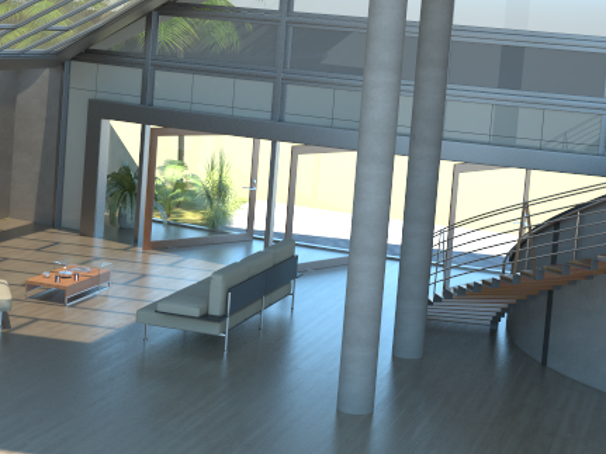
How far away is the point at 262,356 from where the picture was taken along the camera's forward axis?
1457 centimetres

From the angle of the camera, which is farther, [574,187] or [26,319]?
[574,187]

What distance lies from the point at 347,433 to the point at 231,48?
29.5 feet

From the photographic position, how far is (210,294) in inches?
572

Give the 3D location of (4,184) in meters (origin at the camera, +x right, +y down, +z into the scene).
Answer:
(-5.15, -0.74, 21.79)

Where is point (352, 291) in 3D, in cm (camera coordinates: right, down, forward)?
(50, 64, 1258)

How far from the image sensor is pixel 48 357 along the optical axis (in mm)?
13929

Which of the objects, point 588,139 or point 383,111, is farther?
point 588,139

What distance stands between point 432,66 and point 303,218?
538 cm

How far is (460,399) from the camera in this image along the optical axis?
13.5 m

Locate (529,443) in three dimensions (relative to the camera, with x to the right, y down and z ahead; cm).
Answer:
(220, 209, 1222)

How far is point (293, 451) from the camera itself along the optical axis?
11.5 m

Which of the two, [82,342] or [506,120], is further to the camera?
[506,120]

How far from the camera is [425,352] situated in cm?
1525

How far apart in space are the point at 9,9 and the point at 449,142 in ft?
21.2

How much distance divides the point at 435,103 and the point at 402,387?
10.7ft

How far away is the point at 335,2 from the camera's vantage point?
61.6 ft

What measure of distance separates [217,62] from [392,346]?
6609 mm

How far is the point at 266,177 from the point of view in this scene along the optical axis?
2982 cm

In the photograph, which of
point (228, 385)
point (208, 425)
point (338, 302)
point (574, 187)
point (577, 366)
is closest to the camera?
point (208, 425)

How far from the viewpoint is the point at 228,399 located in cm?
1291

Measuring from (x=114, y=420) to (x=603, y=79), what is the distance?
923 centimetres

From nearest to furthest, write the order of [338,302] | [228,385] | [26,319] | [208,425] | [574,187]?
1. [208,425]
2. [228,385]
3. [26,319]
4. [338,302]
5. [574,187]
